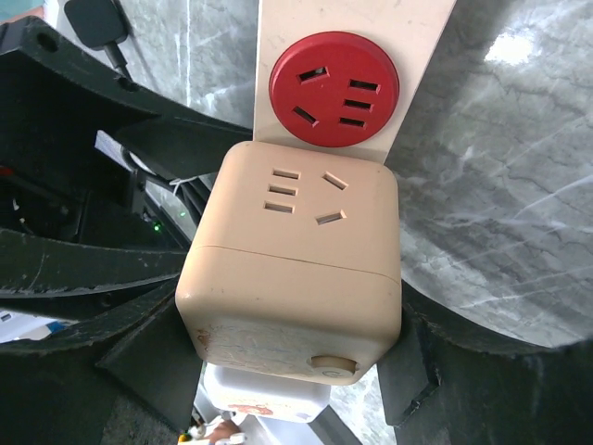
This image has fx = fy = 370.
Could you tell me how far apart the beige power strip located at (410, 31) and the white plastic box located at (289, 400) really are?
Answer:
141 mm
